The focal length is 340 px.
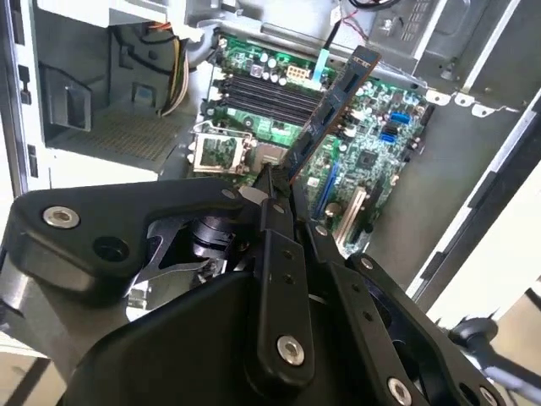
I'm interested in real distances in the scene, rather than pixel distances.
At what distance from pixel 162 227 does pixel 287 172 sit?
79mm

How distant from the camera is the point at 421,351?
0.289 ft

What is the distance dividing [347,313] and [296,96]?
310 mm

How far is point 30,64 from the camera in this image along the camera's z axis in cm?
20.7

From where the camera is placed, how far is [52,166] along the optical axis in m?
0.250

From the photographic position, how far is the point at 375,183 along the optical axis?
0.414 metres

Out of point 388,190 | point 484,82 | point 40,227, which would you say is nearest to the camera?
point 40,227

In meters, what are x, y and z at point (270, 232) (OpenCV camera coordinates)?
(0.000, 0.009, 0.096)

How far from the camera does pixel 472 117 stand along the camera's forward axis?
0.295 meters

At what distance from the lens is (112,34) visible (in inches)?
13.35

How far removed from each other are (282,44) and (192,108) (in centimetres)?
12.2

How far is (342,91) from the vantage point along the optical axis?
0.469 ft

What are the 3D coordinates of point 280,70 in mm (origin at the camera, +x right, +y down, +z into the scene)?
(11, -137, 346)

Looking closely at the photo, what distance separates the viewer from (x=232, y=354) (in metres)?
0.064

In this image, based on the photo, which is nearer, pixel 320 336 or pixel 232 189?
pixel 320 336

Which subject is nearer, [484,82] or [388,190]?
[484,82]

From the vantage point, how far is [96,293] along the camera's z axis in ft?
0.210

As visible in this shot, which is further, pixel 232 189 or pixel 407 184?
pixel 407 184

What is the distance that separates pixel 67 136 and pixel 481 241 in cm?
33.9

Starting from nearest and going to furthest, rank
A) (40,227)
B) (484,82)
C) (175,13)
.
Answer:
(40,227)
(175,13)
(484,82)

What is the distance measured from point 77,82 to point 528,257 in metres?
0.602

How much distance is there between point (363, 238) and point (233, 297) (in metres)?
0.402

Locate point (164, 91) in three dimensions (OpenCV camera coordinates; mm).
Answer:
(-117, -123, 369)
